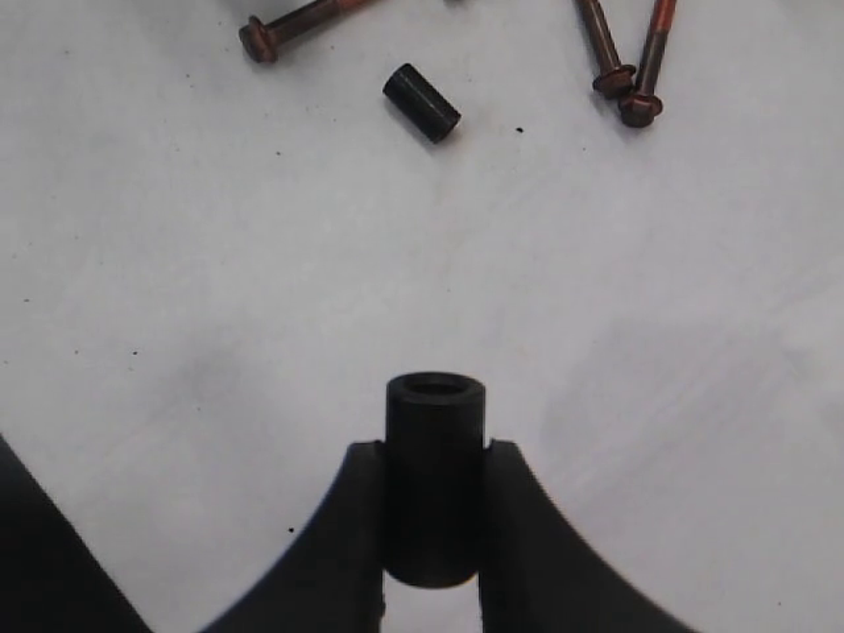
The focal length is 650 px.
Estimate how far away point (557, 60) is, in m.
0.323
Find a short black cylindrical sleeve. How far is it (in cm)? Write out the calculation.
Location: (435, 412)
Edges: (430, 587), (436, 372)
Size in the image = sqrt((436 - 430)**2 + (587 - 372)**2) = 215 px
Physical size ~ 3.7 cm
Distance from the camera = focal length * physical size / size in the image = 650 * 3.7 / 215 = 11.2 cm
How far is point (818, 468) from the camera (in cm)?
32.4
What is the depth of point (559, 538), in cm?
8.4
